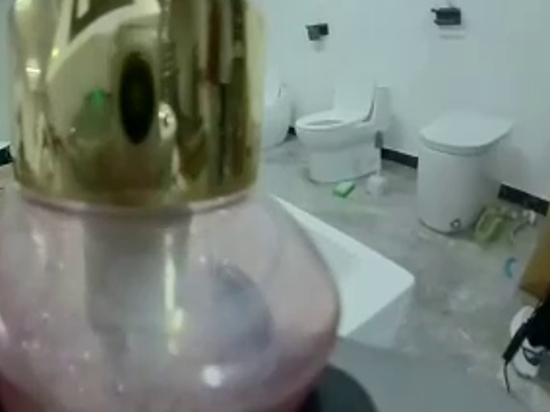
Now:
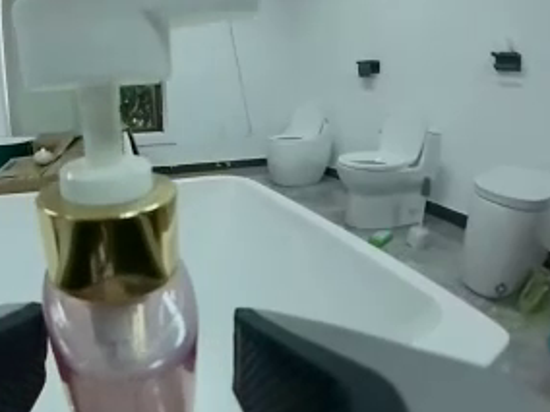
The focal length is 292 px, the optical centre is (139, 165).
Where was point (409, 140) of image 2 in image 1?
[360, 96]
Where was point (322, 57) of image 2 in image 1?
[272, 23]
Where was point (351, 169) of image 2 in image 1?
[309, 131]
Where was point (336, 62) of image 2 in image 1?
[285, 28]
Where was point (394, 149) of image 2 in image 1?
[347, 107]
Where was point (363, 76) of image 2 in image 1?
[312, 39]
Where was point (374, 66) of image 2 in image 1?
[323, 29]
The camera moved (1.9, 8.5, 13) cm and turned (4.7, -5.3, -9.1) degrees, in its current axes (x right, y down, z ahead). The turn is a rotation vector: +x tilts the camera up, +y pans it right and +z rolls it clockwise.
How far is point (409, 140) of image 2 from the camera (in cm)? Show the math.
In image 1: (360, 96)
Lens distortion: too large to triangulate
Depth ~ 147.2 cm
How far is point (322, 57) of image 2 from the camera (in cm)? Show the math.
In image 1: (272, 23)
Lens distortion: too large to triangulate
Depth ~ 259.8 cm
